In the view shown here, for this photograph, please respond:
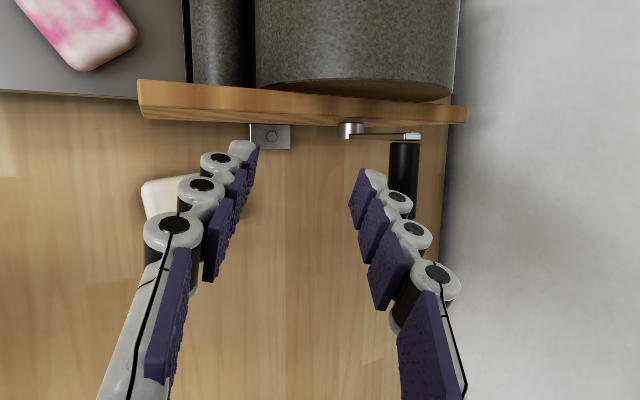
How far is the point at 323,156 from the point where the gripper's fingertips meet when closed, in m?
0.28

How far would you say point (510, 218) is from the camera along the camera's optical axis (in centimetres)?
44.4

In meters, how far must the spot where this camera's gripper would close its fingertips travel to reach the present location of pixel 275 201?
0.26

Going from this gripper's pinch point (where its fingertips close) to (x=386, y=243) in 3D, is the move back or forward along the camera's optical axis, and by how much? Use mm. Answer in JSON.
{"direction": "back", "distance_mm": 37}

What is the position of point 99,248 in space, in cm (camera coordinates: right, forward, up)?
(-22.0, 32.9, -4.8)

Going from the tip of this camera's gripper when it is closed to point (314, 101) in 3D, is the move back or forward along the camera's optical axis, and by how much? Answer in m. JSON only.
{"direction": "forward", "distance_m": 0.096}

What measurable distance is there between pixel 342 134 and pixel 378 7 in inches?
4.31

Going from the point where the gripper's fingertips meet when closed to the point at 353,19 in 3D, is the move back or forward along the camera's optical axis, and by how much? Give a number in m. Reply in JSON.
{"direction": "forward", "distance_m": 0.060}

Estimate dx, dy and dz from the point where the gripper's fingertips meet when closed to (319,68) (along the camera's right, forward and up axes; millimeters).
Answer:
(6, 69, 84)

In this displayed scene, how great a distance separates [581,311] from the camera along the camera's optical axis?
0.38m

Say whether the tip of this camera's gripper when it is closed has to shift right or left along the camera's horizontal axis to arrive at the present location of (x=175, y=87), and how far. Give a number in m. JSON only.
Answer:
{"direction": "left", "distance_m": 0.082}

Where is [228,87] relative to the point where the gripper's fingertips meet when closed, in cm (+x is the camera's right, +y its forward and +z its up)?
(-5.4, 6.8, 7.1)

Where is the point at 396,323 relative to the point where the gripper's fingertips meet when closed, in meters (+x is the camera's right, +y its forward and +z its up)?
(0.031, -0.044, -0.042)

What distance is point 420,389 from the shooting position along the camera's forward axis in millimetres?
77

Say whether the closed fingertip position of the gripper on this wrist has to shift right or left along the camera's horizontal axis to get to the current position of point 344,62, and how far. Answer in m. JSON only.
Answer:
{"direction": "right", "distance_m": 0.022}

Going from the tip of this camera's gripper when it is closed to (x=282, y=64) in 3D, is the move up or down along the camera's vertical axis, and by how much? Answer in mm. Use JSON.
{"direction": "up", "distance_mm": 93}

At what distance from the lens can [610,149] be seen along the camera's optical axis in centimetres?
34.3

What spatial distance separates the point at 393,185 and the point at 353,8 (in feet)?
0.39

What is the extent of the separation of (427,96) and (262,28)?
0.15 meters

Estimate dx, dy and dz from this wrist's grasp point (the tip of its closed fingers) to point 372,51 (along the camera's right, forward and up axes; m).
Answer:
(0.040, 0.063, 0.093)
